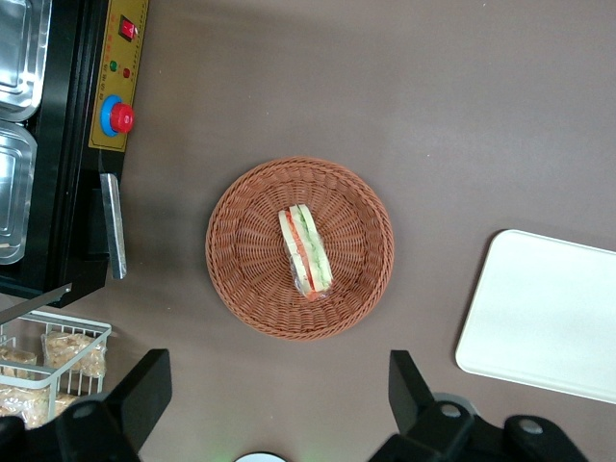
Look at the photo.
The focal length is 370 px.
Distance of pixel column 303, row 321 from camera < 300 millimetres?
Answer:
no
In this picture, how far from the camera is pixel column 451, row 296 in millimetres? No need to be exact.
Answer:
Close to 645 millimetres.
What is the Euclidean distance between pixel column 383, row 242 and pixel column 301, row 303 in millimetres? No need to be exact.
Answer:
It comes to 177 millimetres.
